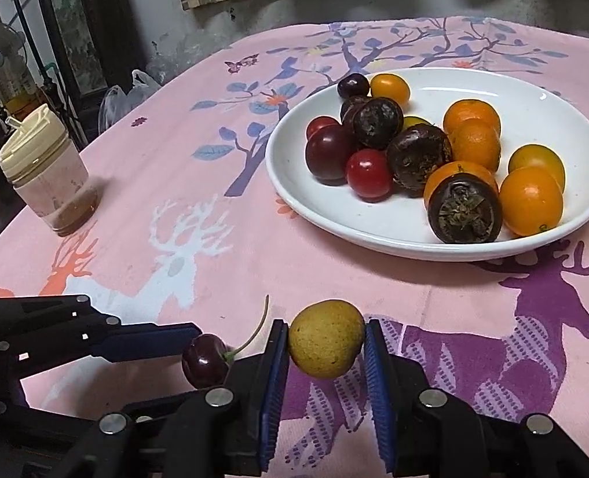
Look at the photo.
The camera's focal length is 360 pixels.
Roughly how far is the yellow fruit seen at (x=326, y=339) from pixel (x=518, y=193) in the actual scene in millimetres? 128
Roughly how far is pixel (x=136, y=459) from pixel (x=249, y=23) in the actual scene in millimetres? 1366
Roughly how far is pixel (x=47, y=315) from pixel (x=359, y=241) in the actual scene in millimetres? 171
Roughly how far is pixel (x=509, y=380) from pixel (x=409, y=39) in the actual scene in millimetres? 503
